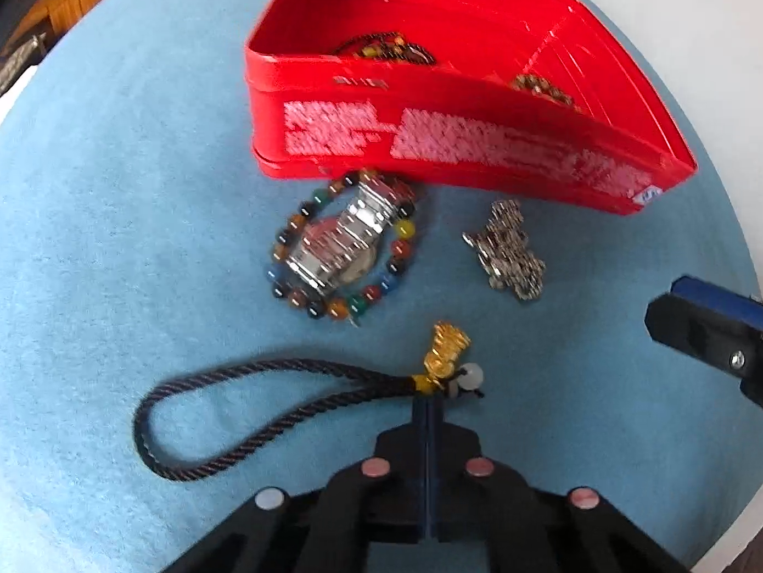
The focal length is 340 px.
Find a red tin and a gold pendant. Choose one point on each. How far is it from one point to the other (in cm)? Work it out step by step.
Red tin: at (458, 135), depth ~ 13.0 cm
Gold pendant: at (448, 347), depth ~ 13.3 cm
Difference in the image plane ~ 9.0 cm
Depth difference = 13.3 - 13.0 = 0.3 cm
Straight-line distance = sqrt(difference in the image plane**2 + depth difference**2) = sqrt(9.0**2 + 0.3**2) = 9.0 cm
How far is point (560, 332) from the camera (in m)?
0.159
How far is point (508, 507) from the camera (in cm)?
6.2
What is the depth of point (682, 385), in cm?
18.8
